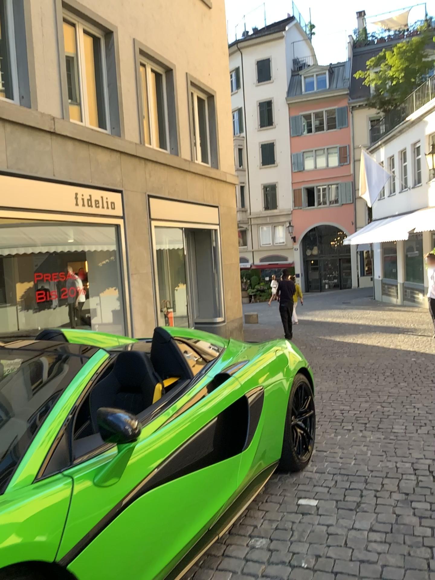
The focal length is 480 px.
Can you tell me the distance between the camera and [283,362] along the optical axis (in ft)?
10.7

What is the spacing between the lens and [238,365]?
2.93 m

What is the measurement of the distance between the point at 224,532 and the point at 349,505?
0.78 meters

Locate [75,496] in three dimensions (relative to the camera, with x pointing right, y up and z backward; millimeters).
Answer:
(-451, -676, -1535)

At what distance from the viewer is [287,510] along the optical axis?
9.27 feet

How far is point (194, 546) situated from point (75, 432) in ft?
2.90

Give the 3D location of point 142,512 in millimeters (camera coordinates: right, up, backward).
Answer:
(-277, -857, -1811)

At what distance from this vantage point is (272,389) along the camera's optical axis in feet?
9.71

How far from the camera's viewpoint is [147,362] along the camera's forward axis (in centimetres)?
282

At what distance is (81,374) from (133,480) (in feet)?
1.57

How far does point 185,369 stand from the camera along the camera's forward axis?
2.69m

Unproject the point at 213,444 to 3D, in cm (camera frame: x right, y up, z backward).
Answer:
(-2, -78, -235)

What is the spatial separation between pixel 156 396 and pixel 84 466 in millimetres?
975

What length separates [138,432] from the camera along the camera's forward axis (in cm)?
197

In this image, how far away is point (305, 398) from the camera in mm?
3750

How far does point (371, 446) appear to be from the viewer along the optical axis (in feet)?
12.5
